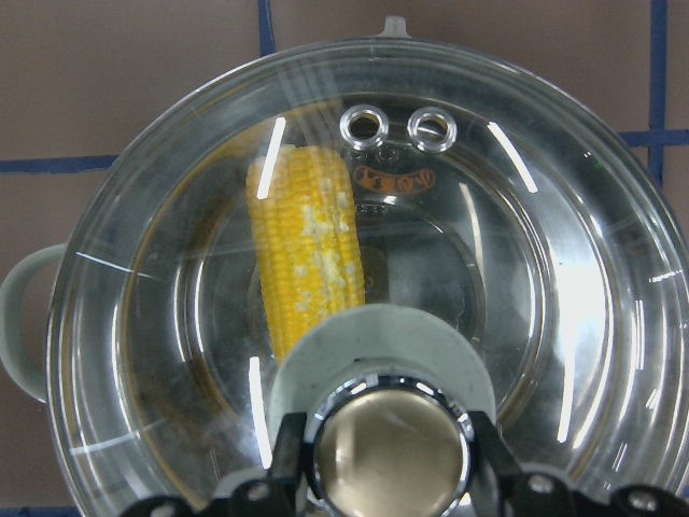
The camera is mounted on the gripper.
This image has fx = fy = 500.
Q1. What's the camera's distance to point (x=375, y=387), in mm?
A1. 138 mm.

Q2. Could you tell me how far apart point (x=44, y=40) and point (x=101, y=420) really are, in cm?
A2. 25.1 cm.

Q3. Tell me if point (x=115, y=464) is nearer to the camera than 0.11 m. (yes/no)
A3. No.

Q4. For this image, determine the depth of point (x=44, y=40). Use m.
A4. 0.313 m.

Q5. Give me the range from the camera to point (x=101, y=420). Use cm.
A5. 19.8 cm.

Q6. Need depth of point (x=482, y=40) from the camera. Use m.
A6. 0.307 m.

